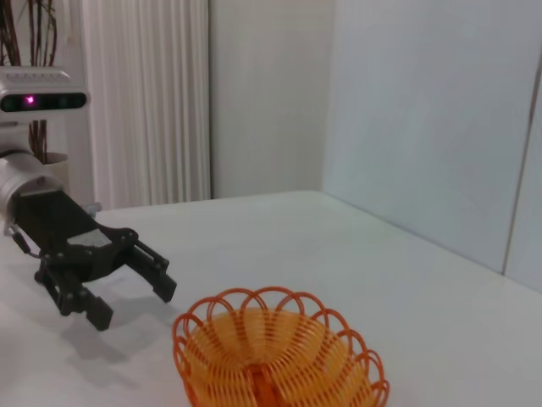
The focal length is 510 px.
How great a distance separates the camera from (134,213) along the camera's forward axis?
76.0cm

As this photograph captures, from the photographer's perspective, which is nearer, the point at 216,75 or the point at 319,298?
the point at 319,298

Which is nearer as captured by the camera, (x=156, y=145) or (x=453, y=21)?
(x=453, y=21)

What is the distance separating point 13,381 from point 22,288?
163mm

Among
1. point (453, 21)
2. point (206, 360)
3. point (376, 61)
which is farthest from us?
point (376, 61)

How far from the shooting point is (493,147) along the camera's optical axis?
56.3 centimetres

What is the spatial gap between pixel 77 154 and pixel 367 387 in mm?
1873

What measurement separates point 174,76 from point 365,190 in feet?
4.303

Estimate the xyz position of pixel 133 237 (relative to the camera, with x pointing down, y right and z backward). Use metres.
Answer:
(0.028, -0.123, -0.440)

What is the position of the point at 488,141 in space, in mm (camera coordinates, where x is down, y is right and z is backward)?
(-70, 233, -568)

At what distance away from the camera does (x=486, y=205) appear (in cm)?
57.6

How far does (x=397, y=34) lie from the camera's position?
0.694 metres

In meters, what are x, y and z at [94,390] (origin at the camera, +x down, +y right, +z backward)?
(0.128, -0.125, -0.356)

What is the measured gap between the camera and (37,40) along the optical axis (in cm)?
192.4

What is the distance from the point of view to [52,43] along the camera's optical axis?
1876mm

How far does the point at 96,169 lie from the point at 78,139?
0.153m

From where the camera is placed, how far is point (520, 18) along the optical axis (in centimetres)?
52.2

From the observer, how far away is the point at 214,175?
80.73 inches

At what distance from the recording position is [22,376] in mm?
371

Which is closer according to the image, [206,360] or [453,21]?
[206,360]

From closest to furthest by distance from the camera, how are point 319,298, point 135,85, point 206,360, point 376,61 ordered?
point 206,360
point 319,298
point 376,61
point 135,85

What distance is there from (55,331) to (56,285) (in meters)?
0.069

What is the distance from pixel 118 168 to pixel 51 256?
1.611 m
